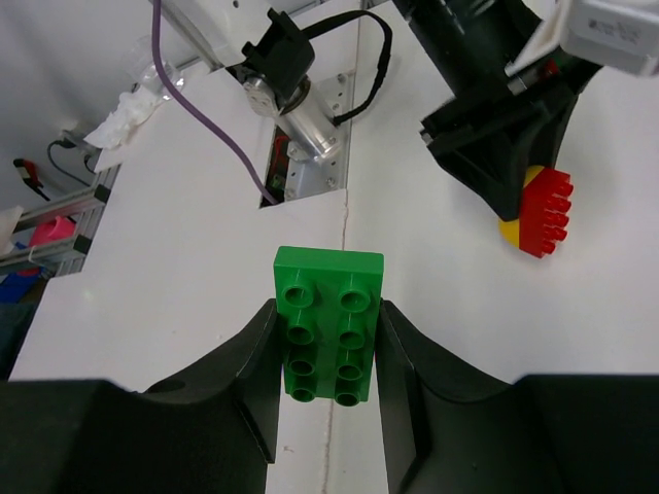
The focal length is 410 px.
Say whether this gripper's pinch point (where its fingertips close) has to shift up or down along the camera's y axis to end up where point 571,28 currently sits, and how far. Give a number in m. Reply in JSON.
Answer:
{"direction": "up", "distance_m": 0.109}

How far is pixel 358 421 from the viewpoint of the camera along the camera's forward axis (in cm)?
36.3

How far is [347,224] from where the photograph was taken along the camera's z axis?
1.530 feet

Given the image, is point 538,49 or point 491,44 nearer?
point 538,49

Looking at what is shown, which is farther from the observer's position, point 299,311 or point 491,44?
point 491,44

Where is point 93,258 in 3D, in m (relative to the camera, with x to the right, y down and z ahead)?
(-0.419, 0.012, 0.691)

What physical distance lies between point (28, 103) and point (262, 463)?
1362mm

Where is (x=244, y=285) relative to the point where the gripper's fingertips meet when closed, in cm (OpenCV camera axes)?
(-11.0, 2.0, 34.7)

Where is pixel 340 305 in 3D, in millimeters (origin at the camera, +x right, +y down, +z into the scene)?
(1, 15, 117)

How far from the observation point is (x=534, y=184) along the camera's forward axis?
28.6 cm

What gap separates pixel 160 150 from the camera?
29.21 inches

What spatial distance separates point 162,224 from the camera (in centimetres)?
63.6

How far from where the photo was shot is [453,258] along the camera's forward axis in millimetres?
388

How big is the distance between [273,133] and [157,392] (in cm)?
57.2

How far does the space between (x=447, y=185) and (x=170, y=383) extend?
0.390 metres

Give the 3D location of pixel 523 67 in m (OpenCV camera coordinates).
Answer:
(0.094, -0.093, 0.203)

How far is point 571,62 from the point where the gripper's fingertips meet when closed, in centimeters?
18.1

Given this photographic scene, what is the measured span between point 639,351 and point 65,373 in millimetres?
696

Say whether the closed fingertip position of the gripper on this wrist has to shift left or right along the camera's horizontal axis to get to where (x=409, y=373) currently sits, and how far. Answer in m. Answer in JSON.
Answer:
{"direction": "right", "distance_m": 0.018}

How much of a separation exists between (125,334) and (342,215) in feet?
1.161

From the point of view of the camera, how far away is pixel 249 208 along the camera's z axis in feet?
1.812

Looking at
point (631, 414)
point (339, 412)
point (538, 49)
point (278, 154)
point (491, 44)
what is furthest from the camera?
point (278, 154)

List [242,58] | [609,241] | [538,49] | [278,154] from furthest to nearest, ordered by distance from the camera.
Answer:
[278,154] > [242,58] > [609,241] > [538,49]

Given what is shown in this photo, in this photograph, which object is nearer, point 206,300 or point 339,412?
point 339,412

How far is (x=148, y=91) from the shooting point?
0.832 m

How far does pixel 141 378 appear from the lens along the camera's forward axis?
1.674 feet

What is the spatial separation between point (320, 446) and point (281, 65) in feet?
1.241
